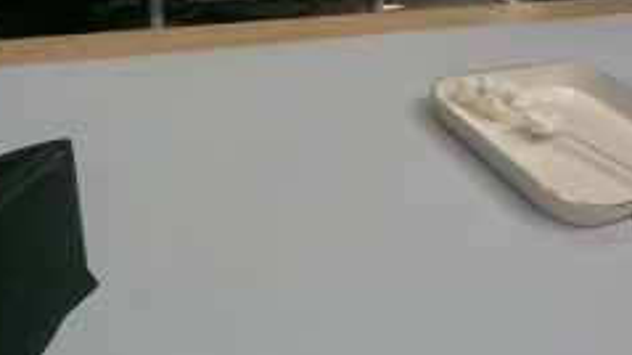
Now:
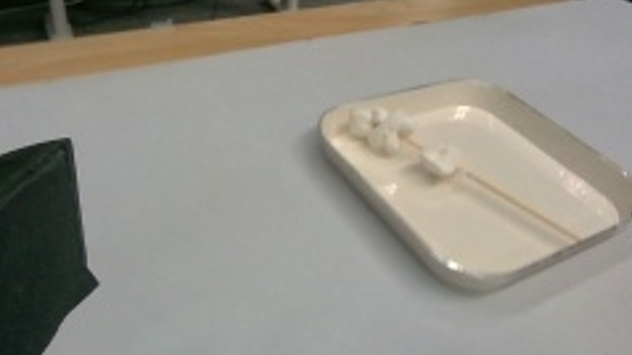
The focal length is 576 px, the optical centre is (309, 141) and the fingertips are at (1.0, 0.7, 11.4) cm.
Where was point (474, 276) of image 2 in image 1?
[582, 205]
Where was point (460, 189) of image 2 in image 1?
[560, 148]
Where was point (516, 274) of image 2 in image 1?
[619, 210]
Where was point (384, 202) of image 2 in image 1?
[496, 149]
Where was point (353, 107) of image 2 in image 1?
[460, 77]
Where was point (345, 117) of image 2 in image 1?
[452, 87]
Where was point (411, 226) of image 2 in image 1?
[521, 167]
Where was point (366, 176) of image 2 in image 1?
[477, 128]
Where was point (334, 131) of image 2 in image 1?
[444, 97]
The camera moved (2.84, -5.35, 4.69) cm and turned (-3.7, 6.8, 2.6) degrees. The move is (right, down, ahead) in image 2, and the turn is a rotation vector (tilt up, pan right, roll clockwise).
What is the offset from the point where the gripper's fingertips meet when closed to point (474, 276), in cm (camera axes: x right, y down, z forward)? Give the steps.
In image 1: (582, 205)
Lens distortion: small
Without the rotation = (582, 205) rotated by (3.7, -6.8, -2.6) degrees = (503, 155)
Disparity in y = 155 - 276 = -121 px
Pixels from centre = 155 - 141 = 14 px
Depth = (focal length * move down - pixels from centre * move ahead) / disparity = (576 * (-5.35) - 14 * 4.69) / (-121) = (-3081.6 - 65.66) / (-121) = -3147.26 / (-121) = 26.0 cm
Right of the camera = (x - centre x) * depth / focal length = (474 - 309) * 26.0 / 576 = 7.4 cm
Down from the camera = (y - centre y) * depth / focal length = (276 - 141) * 26.0 / 576 = 6.1 cm
Offset = (right, down, depth) - fingertips = (7.4, 6.1, 26.0) - (1.0, 0.7, 11.4) = (6.4, 5.4, 14.6) cm
Between the fingers? no
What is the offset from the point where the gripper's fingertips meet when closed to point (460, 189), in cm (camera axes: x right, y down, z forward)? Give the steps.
In image 1: (560, 148)
Lens distortion: small
Without the rotation = (560, 148) rotated by (3.7, -6.8, -2.6) degrees = (482, 102)
Disparity in y = 102 - 189 = -87 px
Pixels from centre = 102 - 141 = -39 px
Depth = (focal length * move down - pixels from centre * move ahead) / disparity = (576 * (-5.35) - (-39) * 4.69) / (-87) = (-3081.6 - (-182.91)) / (-87) = -2898.69 / (-87) = 33.3 cm
Right of the camera = (x - centre x) * depth / focal length = (460 - 309) * 33.3 / 576 = 8.7 cm
Down from the camera = (y - centre y) * depth / focal length = (189 - 141) * 33.3 / 576 = 2.8 cm
Offset = (right, down, depth) - fingertips = (8.7, 2.8, 33.3) - (1.0, 0.7, 11.4) = (7.7, 2.1, 21.9) cm
Between the fingers? no
